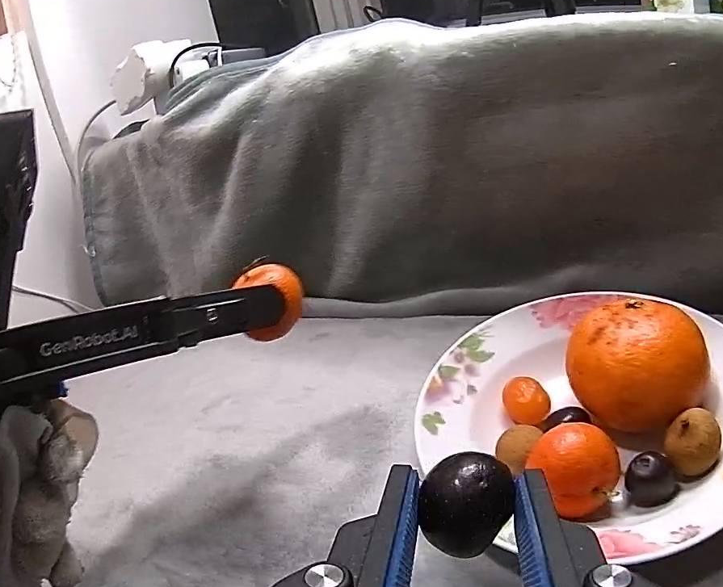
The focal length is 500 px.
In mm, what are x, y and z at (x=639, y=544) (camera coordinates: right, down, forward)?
(98, 90, 142)

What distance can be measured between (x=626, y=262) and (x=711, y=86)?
131 mm

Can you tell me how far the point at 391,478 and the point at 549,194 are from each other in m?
0.232

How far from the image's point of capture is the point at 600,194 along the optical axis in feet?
0.898

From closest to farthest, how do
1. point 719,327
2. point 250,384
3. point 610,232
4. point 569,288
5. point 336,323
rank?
point 719,327 → point 610,232 → point 569,288 → point 250,384 → point 336,323

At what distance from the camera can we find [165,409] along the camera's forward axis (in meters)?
0.367

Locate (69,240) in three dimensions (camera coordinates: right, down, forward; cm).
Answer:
(-35.3, -7.3, 52.1)

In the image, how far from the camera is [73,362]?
136 millimetres

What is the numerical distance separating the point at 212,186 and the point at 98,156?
0.201 metres

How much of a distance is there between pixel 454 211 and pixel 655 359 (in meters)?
0.171

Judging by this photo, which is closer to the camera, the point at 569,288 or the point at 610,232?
the point at 610,232

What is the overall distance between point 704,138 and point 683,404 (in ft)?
0.511

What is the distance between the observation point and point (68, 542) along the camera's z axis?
0.174m

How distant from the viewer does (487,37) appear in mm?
263

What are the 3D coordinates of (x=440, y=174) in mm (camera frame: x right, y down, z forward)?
(48, -76, 308)

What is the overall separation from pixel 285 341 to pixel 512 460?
0.761 ft

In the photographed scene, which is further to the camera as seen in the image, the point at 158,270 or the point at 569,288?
the point at 158,270

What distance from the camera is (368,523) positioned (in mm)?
96

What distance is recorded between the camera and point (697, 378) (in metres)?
0.182

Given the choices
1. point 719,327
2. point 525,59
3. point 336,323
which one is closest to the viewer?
point 719,327

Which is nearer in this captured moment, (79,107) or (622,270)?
(622,270)

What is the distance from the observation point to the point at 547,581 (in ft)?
0.230

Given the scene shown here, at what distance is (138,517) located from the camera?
274mm
